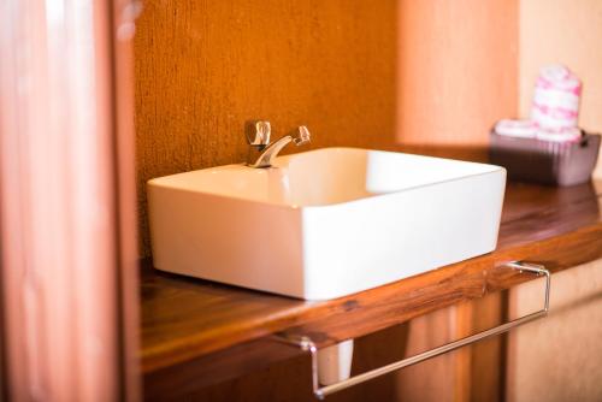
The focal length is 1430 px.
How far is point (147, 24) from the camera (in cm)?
232.9
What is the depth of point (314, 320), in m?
2.073
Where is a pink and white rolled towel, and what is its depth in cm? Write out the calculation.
Pixel: (556, 99)
Edges: (553, 130), (559, 65)
Span in the image = sqrt((559 - 553)^2 + (130 - 65)^2) = 65 px
True span ≈ 13.4 cm
Distance = focal length * true span / span in the image = 1430 * 13.4 / 65 = 294.8 cm
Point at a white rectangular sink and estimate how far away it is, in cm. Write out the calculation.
Pixel: (325, 220)
Edges: (152, 230), (501, 208)
Span in the image = sqrt((501 - 152)^2 + (230 - 208)^2) = 350 px
True span ≈ 53.7 cm
Distance = focal length * true span / span in the image = 1430 * 53.7 / 350 = 219.4 cm
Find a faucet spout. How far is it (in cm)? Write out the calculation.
Pixel: (275, 148)
Edges: (247, 161), (308, 131)
Span in the image = sqrt((308 - 247)^2 + (161 - 131)^2) = 68 px
True span ≈ 11.6 cm
Distance = focal length * true span / span in the image = 1430 * 11.6 / 68 = 243.9 cm
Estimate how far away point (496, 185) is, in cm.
233.1
